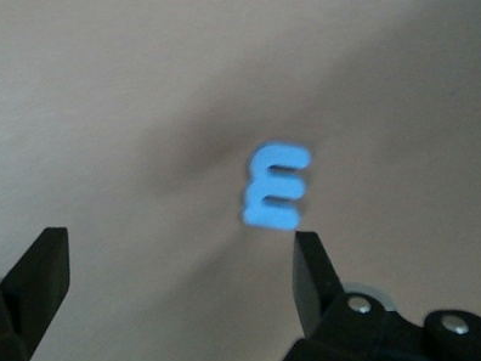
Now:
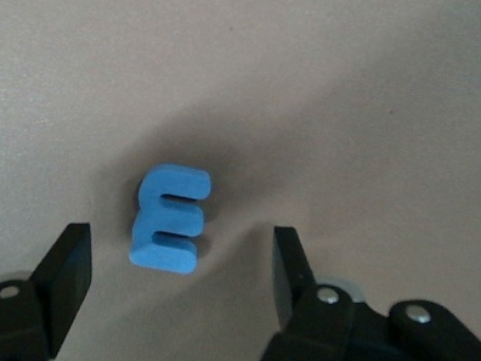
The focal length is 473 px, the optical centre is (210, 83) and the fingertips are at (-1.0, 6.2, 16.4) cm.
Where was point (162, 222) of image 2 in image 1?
[269, 188]
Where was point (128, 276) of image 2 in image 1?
[237, 235]
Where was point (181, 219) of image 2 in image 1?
[285, 185]
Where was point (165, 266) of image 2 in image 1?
[273, 224]
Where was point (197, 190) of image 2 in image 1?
[298, 161]
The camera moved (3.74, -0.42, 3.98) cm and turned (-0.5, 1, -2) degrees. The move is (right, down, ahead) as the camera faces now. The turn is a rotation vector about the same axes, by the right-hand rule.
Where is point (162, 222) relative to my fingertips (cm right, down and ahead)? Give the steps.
Same point in image 1: (269, 188)
Lens distortion: small
Without the rotation = (269, 188) rotated by (0.5, -1, 2) degrees = (257, 185)
Parallax in x = 257 - 162 = 95 px
Pixels from centre = 257 - 210 = 47 px
Depth = (focal length * move right - pixels from centre * move ahead) / parallax = (473 * 3.74 - 47 * 3.98) / 95 = (1769.02 - 187.06) / 95 = 1581.96 / 95 = 16.7 cm
Right of the camera = (x - centre x) * depth / focal length = (162 - 210) * 16.7 / 473 = -1.7 cm
Down from the camera = (y - centre y) * depth / focal length = (222 - 83) * 16.7 / 473 = 4.9 cm
From the fingertips = (right, down, depth) - fingertips = (-1.7, 4.9, 16.7) - (-1.0, 6.2, 16.4) = (-0.7, -1.3, 0.3) cm
Between the fingers? maybe
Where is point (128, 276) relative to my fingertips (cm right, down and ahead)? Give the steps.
Same point in image 1: (237, 235)
Lens distortion: small
Without the rotation = (237, 235) rotated by (0.5, -1, 2) degrees = (223, 231)
Parallax in x = 223 - 128 = 95 px
Pixels from centre = 223 - 210 = 13 px
Depth = (focal length * move right - pixels from centre * move ahead) / parallax = (473 * 3.74 - 13 * 3.98) / 95 = (1769.02 - 51.74) / 95 = 1717.28 / 95 = 18.1 cm
Right of the camera = (x - centre x) * depth / focal length = (128 - 210) * 18.1 / 473 = -3.1 cm
Down from the camera = (y - centre y) * depth / focal length = (276 - 83) * 18.1 / 473 = 7.4 cm
From the fingertips = (right, down, depth) - fingertips = (-3.1, 7.4, 18.1) - (-1.0, 6.2, 16.4) = (-2.1, 1.2, 1.7) cm
Between the fingers? no
